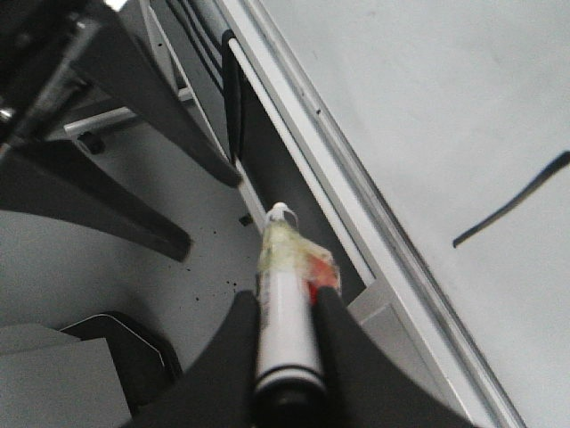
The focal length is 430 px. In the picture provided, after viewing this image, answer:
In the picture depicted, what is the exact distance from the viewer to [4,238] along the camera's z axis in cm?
112.9

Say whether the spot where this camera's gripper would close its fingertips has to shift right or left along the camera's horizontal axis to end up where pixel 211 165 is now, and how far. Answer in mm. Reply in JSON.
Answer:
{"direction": "left", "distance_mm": 29}

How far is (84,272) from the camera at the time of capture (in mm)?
1104

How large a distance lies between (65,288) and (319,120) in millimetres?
990

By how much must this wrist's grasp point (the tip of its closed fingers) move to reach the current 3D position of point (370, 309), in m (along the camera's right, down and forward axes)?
(0.069, 0.057, 0.253)

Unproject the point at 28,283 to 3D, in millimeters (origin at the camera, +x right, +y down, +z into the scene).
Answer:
(-639, 192, 1079)

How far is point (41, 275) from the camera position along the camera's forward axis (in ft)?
3.581

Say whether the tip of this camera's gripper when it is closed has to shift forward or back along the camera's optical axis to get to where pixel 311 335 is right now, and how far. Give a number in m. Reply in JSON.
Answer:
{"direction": "back", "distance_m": 0.026}

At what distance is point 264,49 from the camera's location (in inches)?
15.33

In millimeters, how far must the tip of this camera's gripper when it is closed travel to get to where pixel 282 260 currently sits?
19

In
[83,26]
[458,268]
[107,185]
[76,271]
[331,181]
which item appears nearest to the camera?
[83,26]

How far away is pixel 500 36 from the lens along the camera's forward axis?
0.507 feet

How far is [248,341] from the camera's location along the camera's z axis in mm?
84

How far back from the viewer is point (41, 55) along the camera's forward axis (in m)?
0.154

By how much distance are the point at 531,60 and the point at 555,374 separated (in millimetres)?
137

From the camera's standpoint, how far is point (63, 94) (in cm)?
16.4

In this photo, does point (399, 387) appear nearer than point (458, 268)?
Yes

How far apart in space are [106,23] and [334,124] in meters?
0.187

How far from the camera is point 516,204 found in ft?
0.583

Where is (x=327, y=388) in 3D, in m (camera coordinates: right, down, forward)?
(0.007, 0.033, 0.078)

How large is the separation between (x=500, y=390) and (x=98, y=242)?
1.089 m

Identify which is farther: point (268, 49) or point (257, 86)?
point (257, 86)

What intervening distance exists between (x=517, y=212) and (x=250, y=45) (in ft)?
0.967

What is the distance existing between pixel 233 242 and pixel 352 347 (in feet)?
3.615

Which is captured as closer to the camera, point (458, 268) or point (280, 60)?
point (458, 268)

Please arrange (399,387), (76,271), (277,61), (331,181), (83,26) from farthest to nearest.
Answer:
(76,271) → (277,61) → (331,181) → (83,26) → (399,387)

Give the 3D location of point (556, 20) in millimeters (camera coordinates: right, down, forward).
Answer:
(82, -56, 134)
